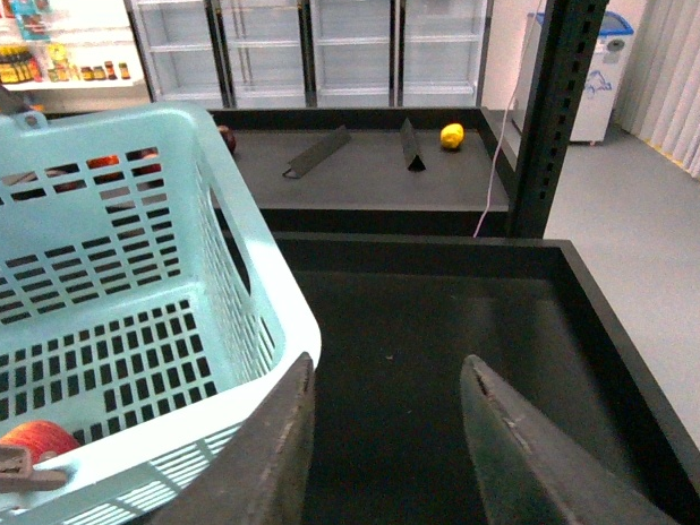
### Please tell me the depth of the yellow fruit at (452, 135) as seen from the camera. Measure in meters.
1.30

### Estimate the real-world distance between the point at (11, 414) and the basket at (158, 275). Measure in meters.
0.17

### Which is closer to where the photo was taken from, the basket at (158, 275) or the black post at (565, 106)?
basket

### What distance is the point at (649, 452) from the camera at? Measure in meters.
0.49

### How far off is the point at (36, 350) from whoever took this picture? Measure in meters.
0.43

